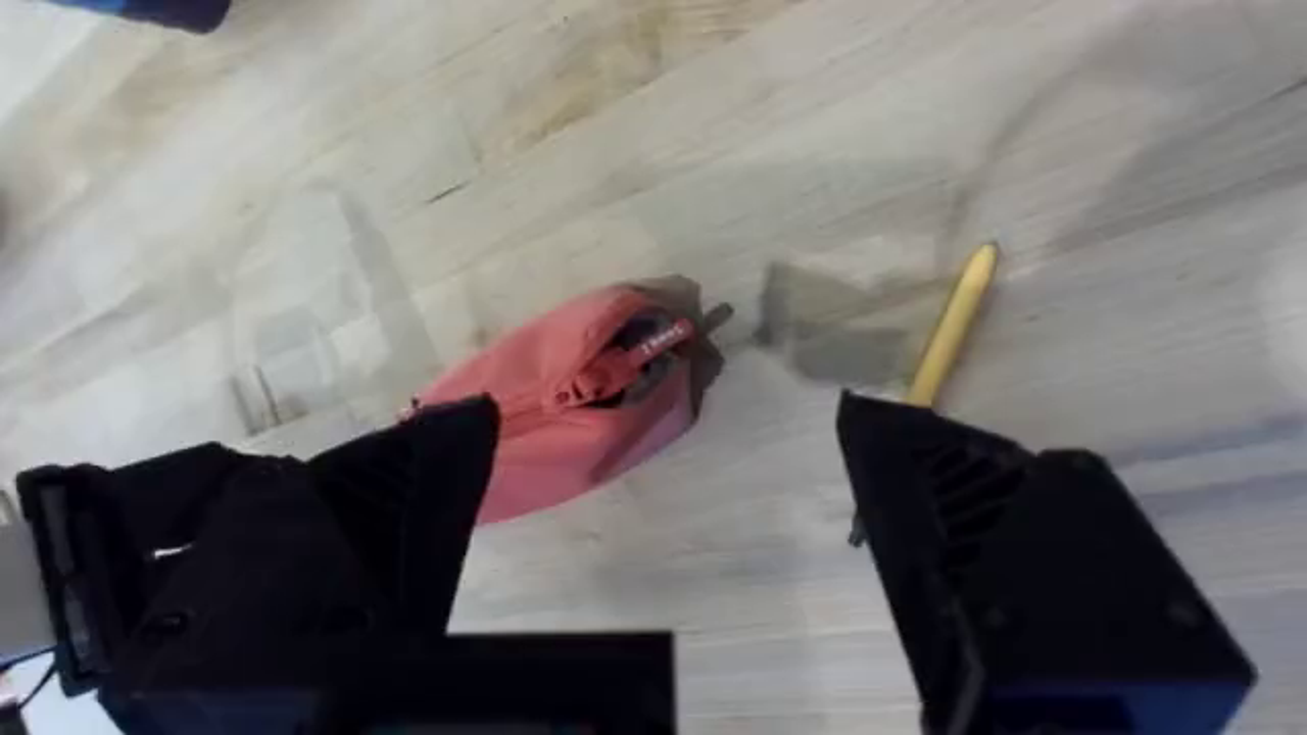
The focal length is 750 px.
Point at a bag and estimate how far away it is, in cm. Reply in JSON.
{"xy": [583, 376], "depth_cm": 30.8}
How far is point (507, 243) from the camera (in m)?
0.413
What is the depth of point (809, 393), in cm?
35.0
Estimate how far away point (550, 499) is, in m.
0.371
